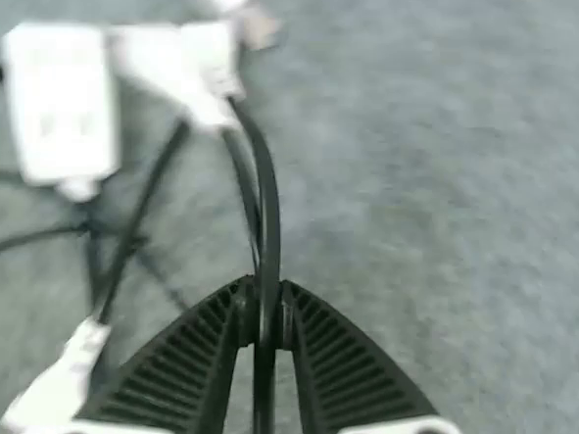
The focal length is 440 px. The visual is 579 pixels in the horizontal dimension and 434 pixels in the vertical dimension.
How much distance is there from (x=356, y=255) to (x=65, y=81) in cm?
13.2

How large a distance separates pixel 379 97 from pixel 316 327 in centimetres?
14.0

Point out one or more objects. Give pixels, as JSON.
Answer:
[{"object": "black cord", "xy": [268, 222]}]

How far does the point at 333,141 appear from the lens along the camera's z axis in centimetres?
20.3

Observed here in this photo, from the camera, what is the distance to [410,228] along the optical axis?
8.35 inches

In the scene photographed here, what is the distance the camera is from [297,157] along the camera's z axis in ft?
0.646

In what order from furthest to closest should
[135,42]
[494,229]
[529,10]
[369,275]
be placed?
[529,10], [494,229], [369,275], [135,42]

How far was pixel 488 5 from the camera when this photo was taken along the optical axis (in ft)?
0.791

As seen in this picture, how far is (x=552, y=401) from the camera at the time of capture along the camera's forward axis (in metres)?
0.229

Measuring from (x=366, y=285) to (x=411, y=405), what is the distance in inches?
4.68

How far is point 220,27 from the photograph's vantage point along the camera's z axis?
17.7cm

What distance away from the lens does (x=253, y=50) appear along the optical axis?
0.639 ft

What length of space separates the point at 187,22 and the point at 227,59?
2.8cm

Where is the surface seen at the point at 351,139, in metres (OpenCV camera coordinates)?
(0.029, -0.036, 0.206)

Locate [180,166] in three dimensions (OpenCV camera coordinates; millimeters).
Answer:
(-44, -21, 180)

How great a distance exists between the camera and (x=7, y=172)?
161 millimetres

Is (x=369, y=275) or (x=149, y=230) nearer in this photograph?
(x=149, y=230)

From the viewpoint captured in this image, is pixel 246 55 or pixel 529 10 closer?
pixel 246 55
